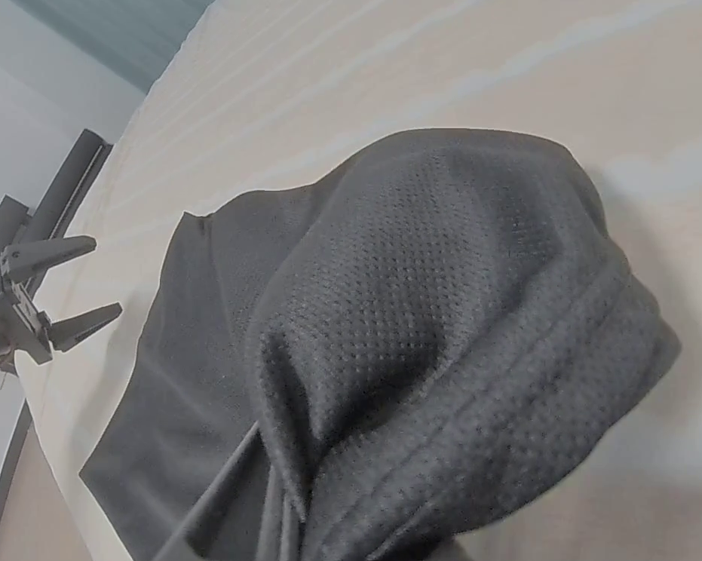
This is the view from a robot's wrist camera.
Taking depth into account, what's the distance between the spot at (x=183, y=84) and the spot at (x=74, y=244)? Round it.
60 centimeters.
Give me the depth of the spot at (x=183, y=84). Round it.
70 centimeters.
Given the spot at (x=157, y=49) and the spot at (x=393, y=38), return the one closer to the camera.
The spot at (x=393, y=38).
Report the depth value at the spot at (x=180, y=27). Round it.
170 centimeters.
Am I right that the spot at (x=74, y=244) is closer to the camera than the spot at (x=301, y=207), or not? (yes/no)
No.
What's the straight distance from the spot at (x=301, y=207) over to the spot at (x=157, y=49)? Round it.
240 centimeters.
